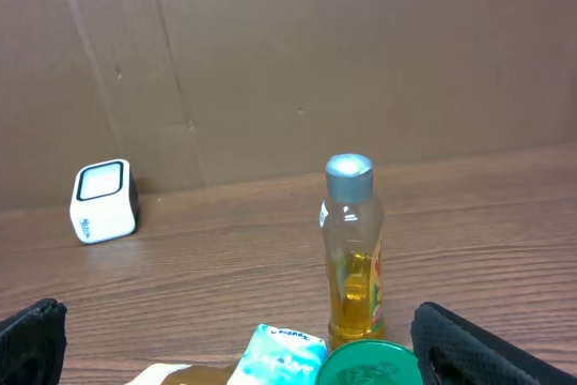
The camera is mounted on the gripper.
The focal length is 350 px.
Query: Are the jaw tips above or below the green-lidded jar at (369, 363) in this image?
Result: above
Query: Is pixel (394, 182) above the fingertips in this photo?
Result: yep
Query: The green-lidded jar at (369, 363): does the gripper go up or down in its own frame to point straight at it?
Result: down
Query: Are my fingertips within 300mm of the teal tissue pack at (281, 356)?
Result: yep
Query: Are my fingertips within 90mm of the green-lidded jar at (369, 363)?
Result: nope
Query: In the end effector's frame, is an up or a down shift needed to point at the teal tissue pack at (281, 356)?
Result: down
